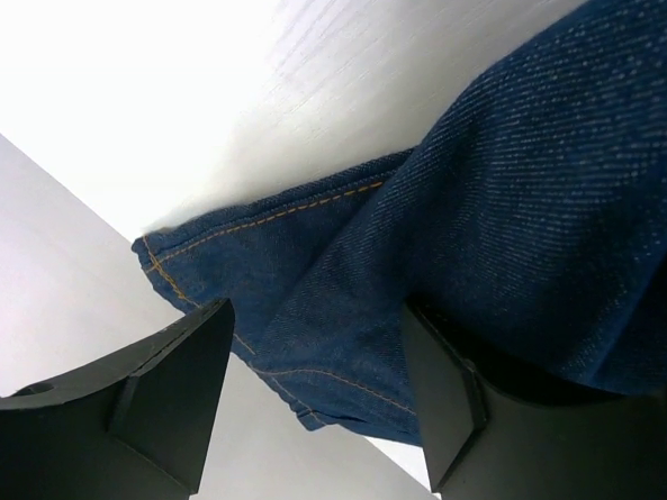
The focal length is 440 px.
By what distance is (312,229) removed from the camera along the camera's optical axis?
144 millimetres

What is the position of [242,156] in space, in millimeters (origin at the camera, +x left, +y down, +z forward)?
(28, -29, 136)

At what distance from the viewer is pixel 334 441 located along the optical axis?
1.056ft

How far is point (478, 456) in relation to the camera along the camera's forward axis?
0.07m

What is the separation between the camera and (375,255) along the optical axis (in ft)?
0.42

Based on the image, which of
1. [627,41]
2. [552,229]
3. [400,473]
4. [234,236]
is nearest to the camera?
[627,41]

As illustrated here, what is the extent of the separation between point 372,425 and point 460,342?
0.13m

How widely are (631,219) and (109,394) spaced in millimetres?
99

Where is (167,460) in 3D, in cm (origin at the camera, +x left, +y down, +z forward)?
(3.6, 4.5, 9.2)

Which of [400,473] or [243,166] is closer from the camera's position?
[243,166]

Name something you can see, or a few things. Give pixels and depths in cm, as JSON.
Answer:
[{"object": "orange-stitched hem", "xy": [203, 254], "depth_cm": 17.5}]

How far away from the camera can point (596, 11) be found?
74 millimetres

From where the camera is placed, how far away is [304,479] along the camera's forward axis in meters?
0.30

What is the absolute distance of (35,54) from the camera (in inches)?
5.64

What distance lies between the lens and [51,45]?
137 millimetres

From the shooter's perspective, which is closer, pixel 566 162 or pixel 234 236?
pixel 566 162

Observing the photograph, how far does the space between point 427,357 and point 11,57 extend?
0.17 meters

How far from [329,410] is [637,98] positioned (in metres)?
0.18
